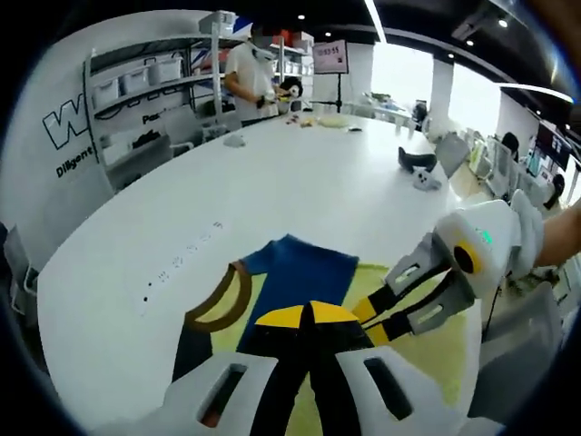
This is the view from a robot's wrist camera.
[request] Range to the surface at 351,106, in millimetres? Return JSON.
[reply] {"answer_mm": 2725}
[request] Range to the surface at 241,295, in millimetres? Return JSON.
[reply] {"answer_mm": 274}
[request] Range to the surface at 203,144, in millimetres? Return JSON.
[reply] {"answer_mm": 890}
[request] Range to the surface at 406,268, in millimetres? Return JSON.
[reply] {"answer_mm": 147}
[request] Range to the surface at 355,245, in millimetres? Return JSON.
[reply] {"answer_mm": 358}
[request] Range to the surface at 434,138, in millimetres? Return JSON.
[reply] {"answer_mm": 3701}
